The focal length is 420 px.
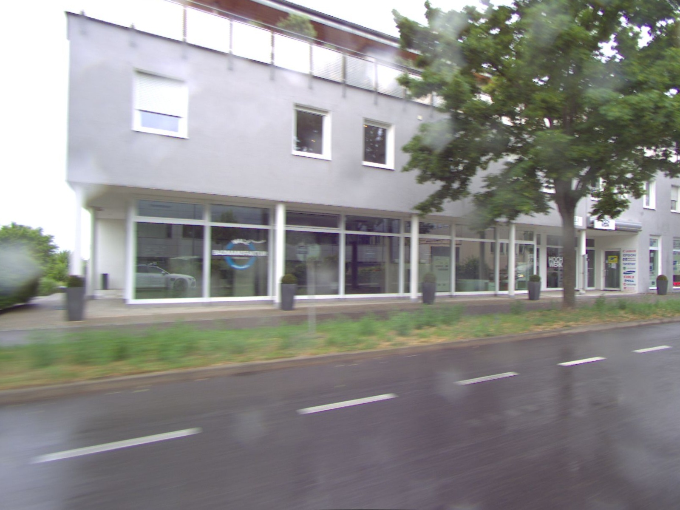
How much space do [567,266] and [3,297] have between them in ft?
47.9

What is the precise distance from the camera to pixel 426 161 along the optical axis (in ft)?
35.6

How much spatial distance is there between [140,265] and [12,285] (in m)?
3.01

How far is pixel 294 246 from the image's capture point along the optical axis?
14085 mm

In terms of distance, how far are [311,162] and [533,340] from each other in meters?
8.33

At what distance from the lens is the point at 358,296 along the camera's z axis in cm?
1491

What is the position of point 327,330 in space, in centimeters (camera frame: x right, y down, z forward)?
(-20, 119, 694)

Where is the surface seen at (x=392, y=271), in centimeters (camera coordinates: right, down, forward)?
(216, 66, 1694)

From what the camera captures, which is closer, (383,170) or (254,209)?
(383,170)

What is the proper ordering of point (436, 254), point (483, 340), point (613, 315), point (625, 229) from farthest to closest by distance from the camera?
point (625, 229) > point (436, 254) > point (613, 315) > point (483, 340)

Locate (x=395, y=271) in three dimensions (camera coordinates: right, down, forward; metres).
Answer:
(2.27, 0.66, 16.95)

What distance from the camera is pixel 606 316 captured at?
937cm

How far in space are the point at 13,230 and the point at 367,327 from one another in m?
43.1

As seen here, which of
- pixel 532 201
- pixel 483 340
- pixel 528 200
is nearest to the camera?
pixel 483 340

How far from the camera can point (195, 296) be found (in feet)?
41.7

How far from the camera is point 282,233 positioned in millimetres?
13092

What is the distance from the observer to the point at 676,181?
2328 cm

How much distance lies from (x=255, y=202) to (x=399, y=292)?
6.20 metres

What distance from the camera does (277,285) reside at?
12826 mm

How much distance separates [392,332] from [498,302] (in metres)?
8.42

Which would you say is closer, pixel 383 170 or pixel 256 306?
pixel 256 306

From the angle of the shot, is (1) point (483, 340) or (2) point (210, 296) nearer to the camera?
(1) point (483, 340)

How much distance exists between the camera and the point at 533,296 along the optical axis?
16229mm
